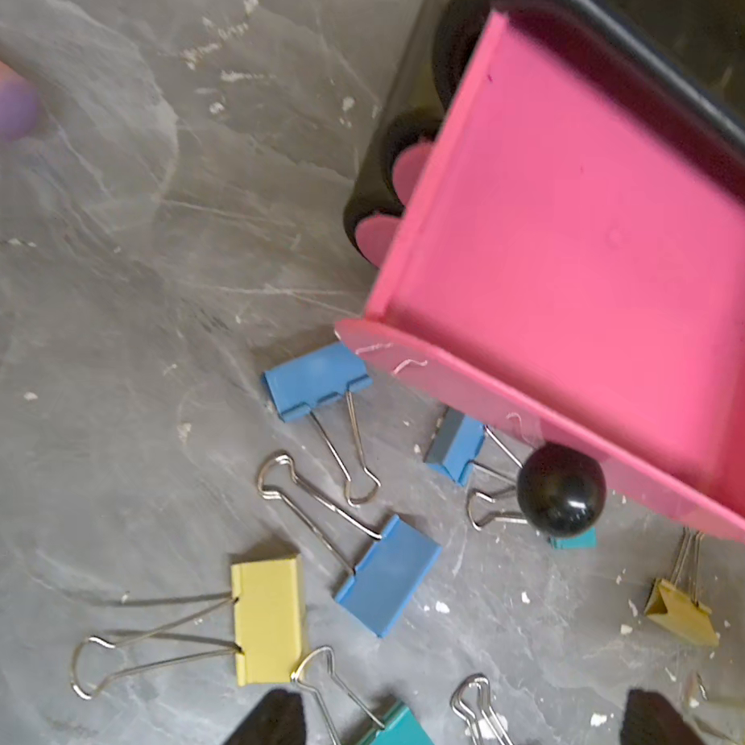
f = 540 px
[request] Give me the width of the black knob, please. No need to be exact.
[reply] 3 cm
